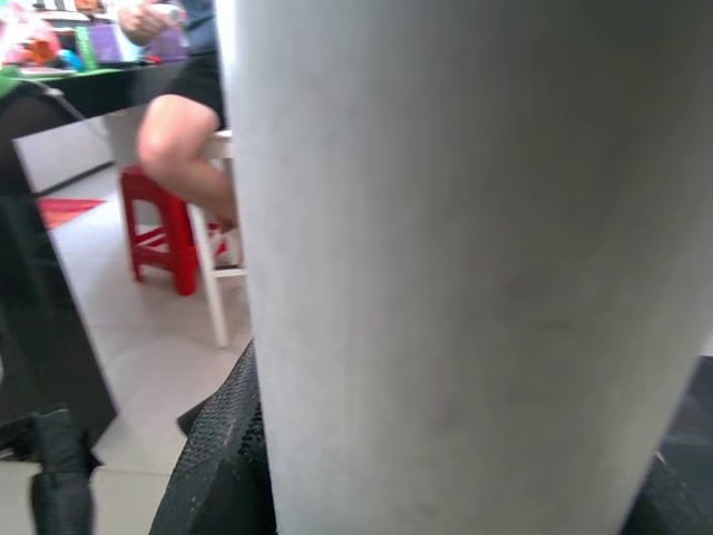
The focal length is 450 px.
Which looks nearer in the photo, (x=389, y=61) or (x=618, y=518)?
(x=389, y=61)

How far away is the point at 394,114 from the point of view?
1.69 inches

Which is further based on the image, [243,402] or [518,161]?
[243,402]

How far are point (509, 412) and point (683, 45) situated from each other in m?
0.039

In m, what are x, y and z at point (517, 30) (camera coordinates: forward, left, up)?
(0.038, -0.014, 0.020)

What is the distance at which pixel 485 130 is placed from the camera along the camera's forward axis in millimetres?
41

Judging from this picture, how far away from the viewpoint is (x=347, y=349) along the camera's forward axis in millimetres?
53

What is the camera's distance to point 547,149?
0.041m

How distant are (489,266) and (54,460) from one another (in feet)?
0.704

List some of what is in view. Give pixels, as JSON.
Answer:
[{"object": "seated person", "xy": [183, 122]}]

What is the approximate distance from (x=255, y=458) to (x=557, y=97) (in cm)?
5.7

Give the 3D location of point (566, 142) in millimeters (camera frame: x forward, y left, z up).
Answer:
(41, -19, 11)

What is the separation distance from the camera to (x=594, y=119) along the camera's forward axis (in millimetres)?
40

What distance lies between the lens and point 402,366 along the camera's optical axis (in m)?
0.051

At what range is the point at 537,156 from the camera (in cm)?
4.2

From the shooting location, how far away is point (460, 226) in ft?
0.147
